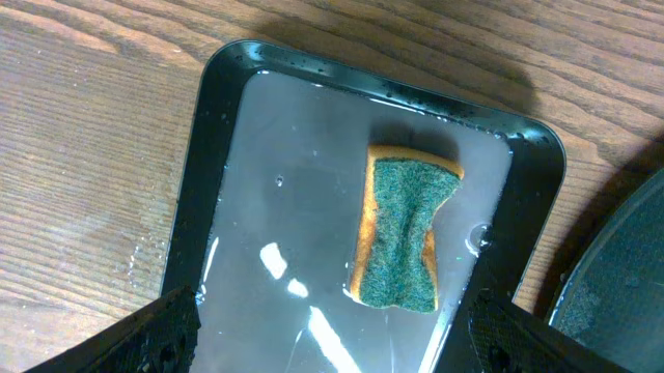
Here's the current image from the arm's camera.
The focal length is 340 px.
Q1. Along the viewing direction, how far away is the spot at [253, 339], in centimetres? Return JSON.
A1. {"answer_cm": 23.5}

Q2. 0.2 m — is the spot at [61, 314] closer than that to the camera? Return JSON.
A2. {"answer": false}

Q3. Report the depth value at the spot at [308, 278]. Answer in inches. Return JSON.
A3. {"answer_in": 8.9}

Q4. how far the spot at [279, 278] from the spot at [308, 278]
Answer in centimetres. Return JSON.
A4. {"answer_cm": 2.0}

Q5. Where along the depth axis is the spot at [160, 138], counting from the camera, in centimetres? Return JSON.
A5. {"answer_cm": 21.5}

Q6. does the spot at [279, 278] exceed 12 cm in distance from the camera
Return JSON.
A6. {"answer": true}

